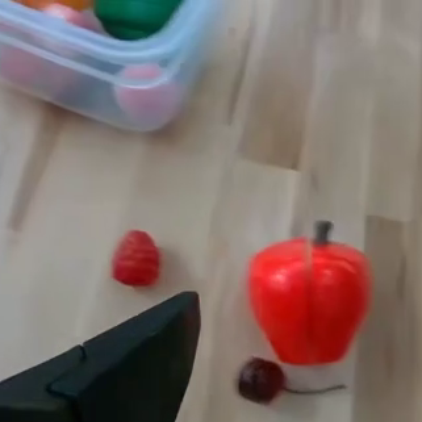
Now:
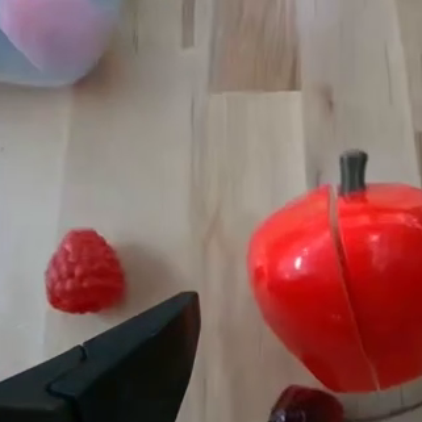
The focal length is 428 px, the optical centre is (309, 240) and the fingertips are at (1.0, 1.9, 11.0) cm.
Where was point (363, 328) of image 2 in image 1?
[310, 323]
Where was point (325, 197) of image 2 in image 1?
[302, 244]
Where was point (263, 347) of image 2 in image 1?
[242, 326]
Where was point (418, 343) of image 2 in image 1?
[340, 339]
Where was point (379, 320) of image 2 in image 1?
[320, 320]
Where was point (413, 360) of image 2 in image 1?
[335, 349]
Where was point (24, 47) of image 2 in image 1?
[125, 107]
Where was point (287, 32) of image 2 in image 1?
[297, 130]
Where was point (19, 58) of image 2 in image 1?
[117, 110]
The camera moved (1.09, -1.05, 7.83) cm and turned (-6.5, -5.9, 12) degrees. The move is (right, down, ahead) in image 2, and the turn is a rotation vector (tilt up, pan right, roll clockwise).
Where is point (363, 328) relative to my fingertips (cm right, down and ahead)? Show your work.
Match in image 1: (310, 323)
Lens distortion: small
Without the rotation = (310, 323) rotated by (6.5, 5.9, -12) degrees = (366, 268)
Shift in y = 268 − 328 = -60 px
Pixels from centre = 268 − 240 = 28 px
Depth = (focal length × move down − pixels from centre × move ahead) / shift = (428 × (-1.05) − 28 × 7.83) / (-60) = (-449.4 − 219.24) / (-60) = -668.64 / (-60) = 11.1 cm
Right of the camera = (x − centre x) × depth / focal length = (363 − 309) × 11.1 / 428 = 1.4 cm
Down from the camera = (y − centre y) × depth / focal length = (328 − 240) × 11.1 / 428 = 2.3 cm
From the fingertips = (right, down, depth) − fingertips = (1.4, 2.3, 11.1) − (1.0, 1.9, 11.0) = (0.4, 0.4, 0.1) cm
Is that point where the fingertips would close? yes
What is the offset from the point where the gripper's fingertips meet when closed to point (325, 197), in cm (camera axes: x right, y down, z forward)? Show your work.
Match in image 1: (302, 244)
Lens distortion: small
Without the rotation = (302, 244) rotated by (6.5, 5.9, -12) degrees = (342, 192)
Shift in x = 342 − 325 = 17 px
Pixels from centre = 342 − 309 = 33 px
Depth = (focal length × move right − pixels from centre × move ahead) / shift = (428 × 1.09 − 33 × 7.83) / 17 = (466.52 − 258.39) / 17 = 208.13 / 17 = 12.2 cm
Right of the camera = (x − centre x) × depth / focal length = (325 − 309) × 12.2 / 428 = 0.5 cm
Down from the camera = (y − centre y) × depth / focal length = (197 − 240) × 12.2 / 428 = -1.2 cm
From the fingertips = (right, down, depth) − fingertips = (0.5, -1.2, 12.2) − (1.0, 1.9, 11.0) = (-0.5, -3.1, 1.2) cm
Is that point where the fingertips would close? no
